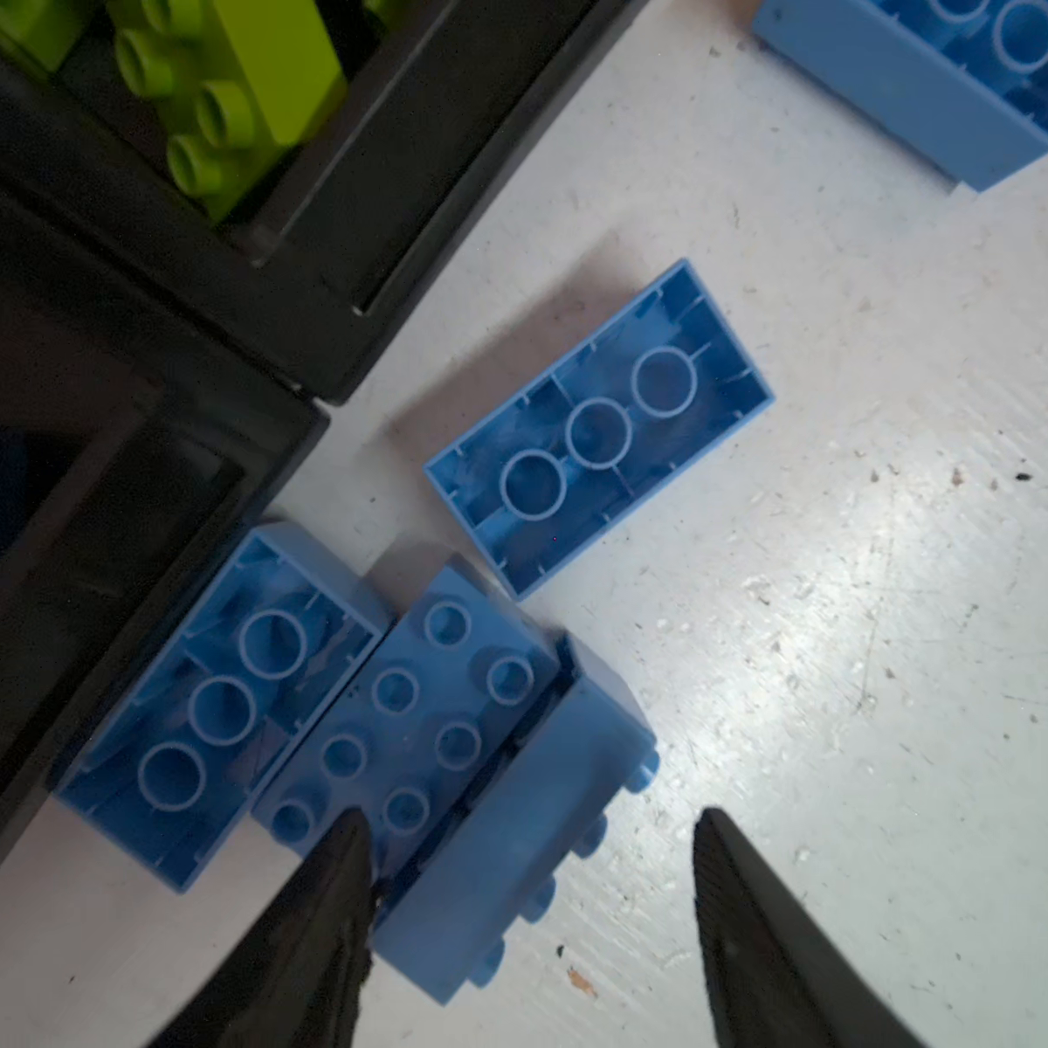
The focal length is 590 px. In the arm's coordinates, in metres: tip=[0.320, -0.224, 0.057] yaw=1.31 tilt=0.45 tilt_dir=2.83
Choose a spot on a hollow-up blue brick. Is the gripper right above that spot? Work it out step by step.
Hollow-up blue brick: pixel (221, 713)
Spot straight below the gripper: (525, 803)
Offset right in the picture ~ -0.061 m
Offset up in the picture ~ 0.014 m
Picture right, in the arm's axes = (cos(yaw), sin(yaw)) = (cos(1.31), sin(1.31)) = (0.258, 0.966)
Picture up, in the arm's axes = (-sin(yaw), cos(yaw)) = (-0.966, 0.258)
Move = offset right * picture right + offset up * picture up = -0.061 * (0.258, 0.966) + 0.014 * (-0.966, 0.258) = (-0.029, -0.055) m
New position = tip + move = (0.320, -0.224) + (-0.029, -0.055) = (0.291, -0.279) m
Distance to move = sqrt((-0.029)**2 + (-0.055)**2) = 0.062 m
Lined up (within 0.02 m)? 0.062 >= 0.02, so no
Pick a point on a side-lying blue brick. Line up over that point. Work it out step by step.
Side-lying blue brick: pixel (506, 899)
Spot straight below the gripper: (525, 803)
Offset right in the picture ~ -0.004 m
Offset up in the picture ~ -0.018 m
Picture right, in the arm's axes = (cos(yaw), sin(yaw)) = (cos(1.31), sin(1.31)) = (0.258, 0.966)
Picture up, in the arm's axes = (-sin(yaw), cos(yaw)) = (-0.966, 0.258)
Move = offset right * picture right + offset up * picture up = -0.004 * (0.258, 0.966) + (-0.018) * (-0.966, 0.258) = (0.016, -0.009) m
New position = tip + move = (0.320, -0.224) + (0.016, -0.009) = (0.336, -0.233) m
Distance to move = sqrt(0.016**2 + (-0.009)**2) = 0.018 m
Already lined up (within 0.02 m)? 0.018 < 0.02, so yes
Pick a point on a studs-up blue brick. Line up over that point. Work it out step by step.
Studs-up blue brick: pixel (408, 707)
Spot straight below the gripper: (525, 803)
Offset right in the picture ~ -0.023 m
Offset up in the picture ~ 0.016 m
Picture right, in the arm's axes = (cos(yaw), sin(yaw)) = (cos(1.31), sin(1.31)) = (0.258, 0.966)
Picture up, in the arm's axes = (-sin(yaw), cos(yaw)) = (-0.966, 0.258)
Move = offset right * picture right + offset up * picture up = -0.023 * (0.258, 0.966) + 0.016 * (-0.966, 0.258) = (-0.021, -0.018) m
New position = tip + move = (0.320, -0.224) + (-0.021, -0.018) = (0.299, -0.242) m
Distance to move = sqrt((-0.021)**2 + (-0.018)**2) = 0.028 m
Already lined up (within 0.02 m)? 0.028 >= 0.02, so no
